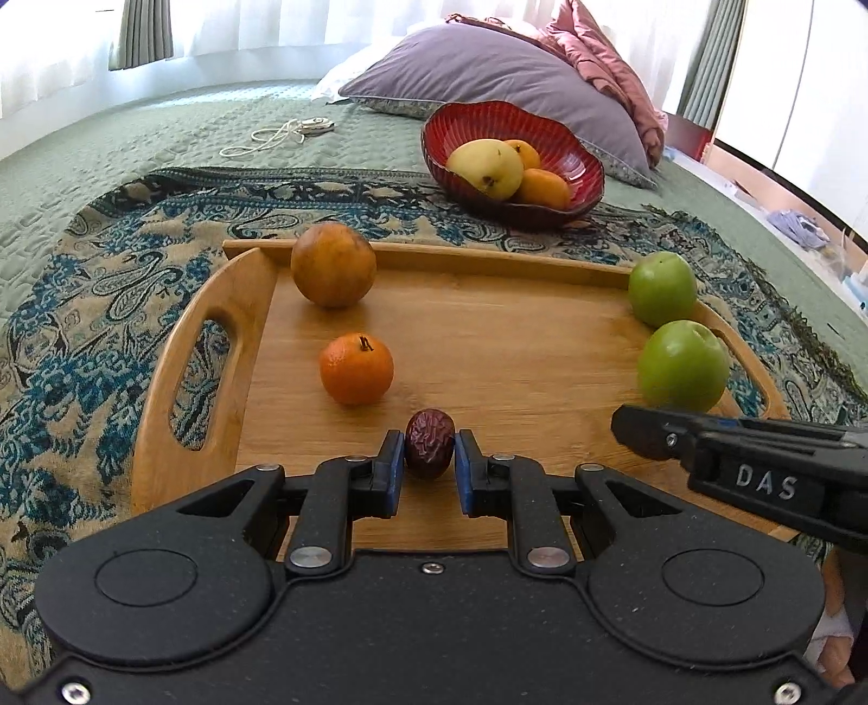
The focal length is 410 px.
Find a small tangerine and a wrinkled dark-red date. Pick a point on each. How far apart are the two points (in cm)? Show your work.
Small tangerine: pixel (356, 369), depth ≈ 17.7 cm
Wrinkled dark-red date: pixel (429, 442), depth ≈ 14.4 cm
Gap across the image ≈ 4.1 cm
Depth gap = 17.7 − 14.4 = 3.3 cm
Total distance = √(gap across the image² + depth gap²) = √(4.1² + 3.3²) = 5.3 cm
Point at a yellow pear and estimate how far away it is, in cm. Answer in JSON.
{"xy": [485, 168], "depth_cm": 36.3}
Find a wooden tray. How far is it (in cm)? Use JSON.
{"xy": [488, 347], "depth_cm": 23.7}
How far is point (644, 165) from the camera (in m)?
0.67
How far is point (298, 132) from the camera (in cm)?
58.4
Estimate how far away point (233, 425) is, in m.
0.17
